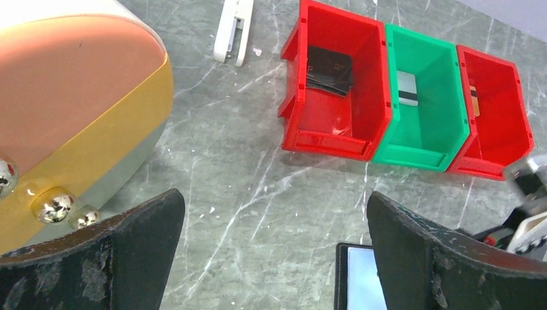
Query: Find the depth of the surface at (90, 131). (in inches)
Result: It's about 7.4in away.
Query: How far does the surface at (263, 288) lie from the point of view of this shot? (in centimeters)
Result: 35.0cm, roughly.
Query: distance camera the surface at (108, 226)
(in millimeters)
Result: Somewhere near 98mm.
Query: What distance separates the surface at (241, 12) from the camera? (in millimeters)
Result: It's 416mm away.
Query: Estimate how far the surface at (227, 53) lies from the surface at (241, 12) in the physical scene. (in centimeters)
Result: Approximately 6.3cm.
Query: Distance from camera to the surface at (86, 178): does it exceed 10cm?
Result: yes
